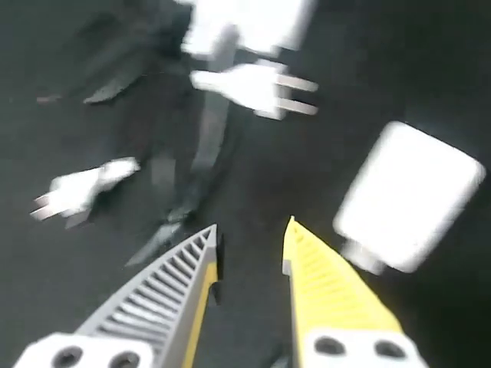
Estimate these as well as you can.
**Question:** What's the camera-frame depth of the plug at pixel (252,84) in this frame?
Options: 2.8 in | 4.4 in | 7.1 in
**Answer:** 7.1 in

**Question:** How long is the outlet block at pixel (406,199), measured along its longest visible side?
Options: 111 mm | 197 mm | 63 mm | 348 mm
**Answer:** 63 mm

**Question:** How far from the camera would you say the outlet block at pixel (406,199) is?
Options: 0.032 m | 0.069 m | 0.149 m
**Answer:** 0.149 m

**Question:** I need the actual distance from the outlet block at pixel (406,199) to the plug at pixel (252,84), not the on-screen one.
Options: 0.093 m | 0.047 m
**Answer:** 0.093 m

